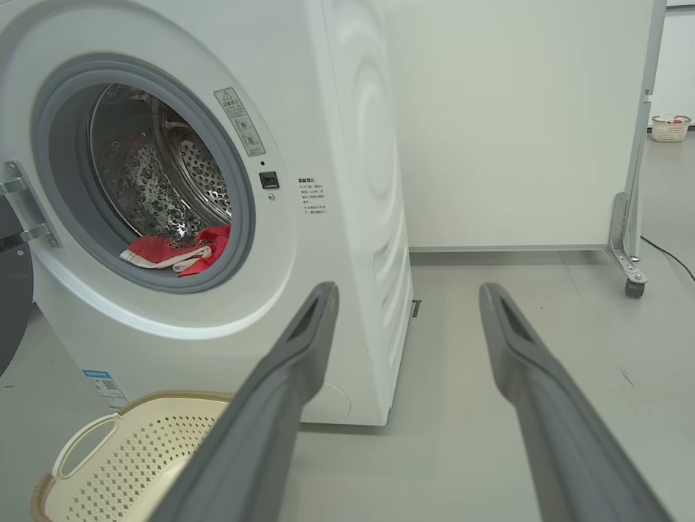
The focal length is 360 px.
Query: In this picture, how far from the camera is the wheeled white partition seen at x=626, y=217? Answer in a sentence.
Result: The z-distance from the camera to the wheeled white partition seen at x=626, y=217 is 91.2 centimetres.
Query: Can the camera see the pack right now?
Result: no
